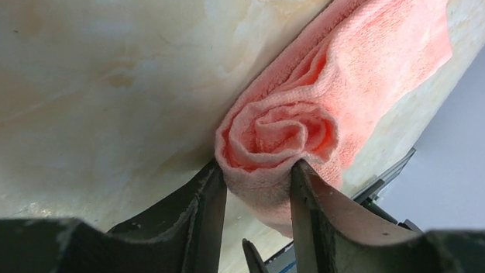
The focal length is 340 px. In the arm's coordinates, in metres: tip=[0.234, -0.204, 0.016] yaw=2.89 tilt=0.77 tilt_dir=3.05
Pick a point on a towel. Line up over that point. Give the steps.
Towel: at (372, 46)
Going straight down, the gripper lands at: (255, 162)
Offset right in the picture ≈ 0.069 m
Offset up in the picture ≈ 0.034 m
Picture right, in the arm's axes = (cos(yaw), sin(yaw)) = (cos(2.89), sin(2.89)) = (-0.969, 0.249)
Picture up, in the arm's axes = (-sin(yaw), cos(yaw)) = (-0.249, -0.969)
Move = offset right · picture right + offset up · picture up = 0.069 · (-0.969, 0.249) + 0.034 · (-0.249, -0.969) = (-0.075, -0.016) m
Target = tip + move = (0.234, -0.204) + (-0.075, -0.016) = (0.159, -0.220) m
Distance to move = √((-0.075)² + (-0.016)²) = 0.077 m
Lined up before the move (within 0.02 m)? 0.077 ≥ 0.02, so no
